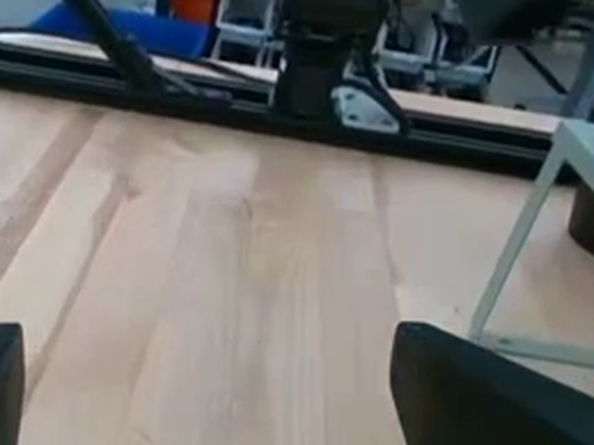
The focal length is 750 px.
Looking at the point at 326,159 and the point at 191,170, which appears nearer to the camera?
the point at 191,170

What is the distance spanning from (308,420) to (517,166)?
15.70 inches

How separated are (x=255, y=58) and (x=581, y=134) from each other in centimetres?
201.0

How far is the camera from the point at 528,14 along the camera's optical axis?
8.12 inches

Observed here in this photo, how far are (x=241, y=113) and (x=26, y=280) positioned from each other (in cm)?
30.5

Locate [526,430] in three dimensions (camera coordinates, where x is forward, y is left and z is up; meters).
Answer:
(0.082, -0.022, -0.021)

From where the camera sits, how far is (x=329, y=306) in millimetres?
461

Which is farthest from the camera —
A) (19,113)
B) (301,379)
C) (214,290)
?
(19,113)

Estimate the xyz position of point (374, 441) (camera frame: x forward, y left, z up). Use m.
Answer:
(0.370, -0.035, -0.105)

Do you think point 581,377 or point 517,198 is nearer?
point 581,377

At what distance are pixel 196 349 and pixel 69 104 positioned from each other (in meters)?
0.344

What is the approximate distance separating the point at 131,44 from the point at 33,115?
0.357ft

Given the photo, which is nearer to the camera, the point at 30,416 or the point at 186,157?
the point at 30,416

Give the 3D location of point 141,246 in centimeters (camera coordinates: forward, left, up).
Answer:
(47.2, 10.2, -1.6)

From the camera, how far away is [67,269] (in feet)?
1.415

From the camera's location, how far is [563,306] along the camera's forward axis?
0.523 metres

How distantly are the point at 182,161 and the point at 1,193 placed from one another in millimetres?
156

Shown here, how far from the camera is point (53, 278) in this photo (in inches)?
16.50

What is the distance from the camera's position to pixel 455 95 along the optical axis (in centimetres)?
238.9

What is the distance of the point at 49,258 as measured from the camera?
0.436 m

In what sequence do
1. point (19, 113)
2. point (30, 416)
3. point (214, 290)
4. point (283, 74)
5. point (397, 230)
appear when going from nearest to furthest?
point (30, 416), point (214, 290), point (397, 230), point (19, 113), point (283, 74)

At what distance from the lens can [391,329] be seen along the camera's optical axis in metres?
0.454

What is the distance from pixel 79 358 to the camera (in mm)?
367
